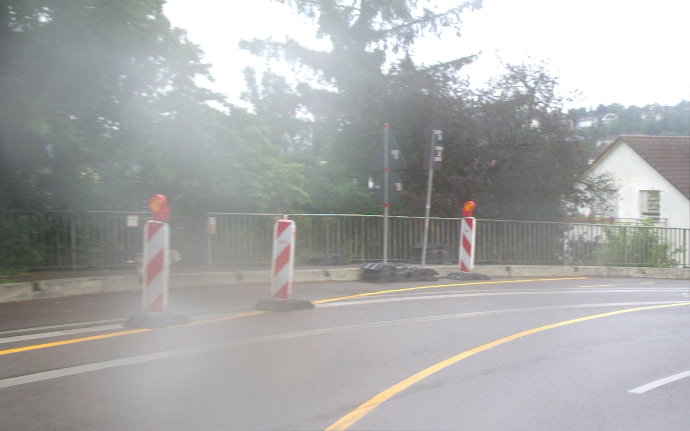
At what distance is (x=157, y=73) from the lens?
19.6 m

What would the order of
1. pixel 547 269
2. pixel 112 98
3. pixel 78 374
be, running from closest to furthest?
pixel 78 374
pixel 112 98
pixel 547 269

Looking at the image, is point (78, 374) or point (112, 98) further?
point (112, 98)

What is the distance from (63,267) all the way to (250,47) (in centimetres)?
1754

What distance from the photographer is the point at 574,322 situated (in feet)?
53.7

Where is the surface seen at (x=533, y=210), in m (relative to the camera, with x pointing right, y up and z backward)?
(4.47, 0.02, -28.86)

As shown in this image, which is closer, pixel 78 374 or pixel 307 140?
pixel 78 374

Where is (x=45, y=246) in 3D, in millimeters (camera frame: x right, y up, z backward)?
(-4805, -574, -19903)

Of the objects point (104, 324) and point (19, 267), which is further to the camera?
point (19, 267)

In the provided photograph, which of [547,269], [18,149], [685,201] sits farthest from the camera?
[685,201]

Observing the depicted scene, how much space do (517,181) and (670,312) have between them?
32.1 ft

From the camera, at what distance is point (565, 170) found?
3023cm

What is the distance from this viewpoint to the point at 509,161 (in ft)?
92.8

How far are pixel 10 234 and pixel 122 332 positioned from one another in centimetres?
662

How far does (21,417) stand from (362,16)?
82.9ft

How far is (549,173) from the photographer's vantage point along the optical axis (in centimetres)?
2785

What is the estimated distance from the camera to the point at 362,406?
9289 mm

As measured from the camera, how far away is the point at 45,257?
63.9ft

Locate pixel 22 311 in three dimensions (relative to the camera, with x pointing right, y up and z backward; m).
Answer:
(-3.96, -1.23, -15.20)

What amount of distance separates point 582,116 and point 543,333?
48.4ft

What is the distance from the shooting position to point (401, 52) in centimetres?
3552

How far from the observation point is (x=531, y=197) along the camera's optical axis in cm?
2846

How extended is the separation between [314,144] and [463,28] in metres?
5.43
